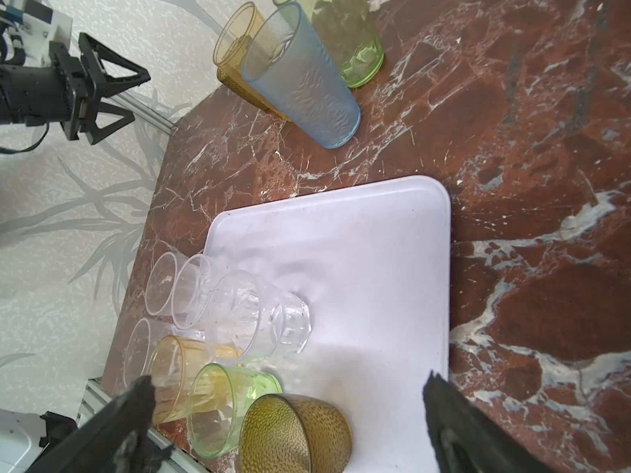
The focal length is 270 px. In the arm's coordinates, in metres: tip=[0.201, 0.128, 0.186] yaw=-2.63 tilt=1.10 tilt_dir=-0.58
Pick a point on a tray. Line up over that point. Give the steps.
Tray: at (353, 246)
Where the gripper would land: (432, 378)
Offset right in the picture ≈ -0.053 m
Offset up in the picture ≈ 0.122 m
Picture right, in the arm's axes = (cos(yaw), sin(yaw)) = (cos(-2.63), sin(-2.63)) = (-0.872, -0.490)
Picture up, in the arm's axes = (-sin(yaw), cos(yaw)) = (0.490, -0.872)
Move = offset right × picture right + offset up × picture up = -0.053 × (-0.872, -0.490) + 0.122 × (0.490, -0.872) = (0.106, -0.080) m
Goal = tip + move = (0.201, 0.128) + (0.106, -0.080) = (0.307, 0.048) m
Distance to move = √(0.106² + (-0.080)²) = 0.133 m
Already lined up (within 0.02 m)? 0.133 ≥ 0.02, so no
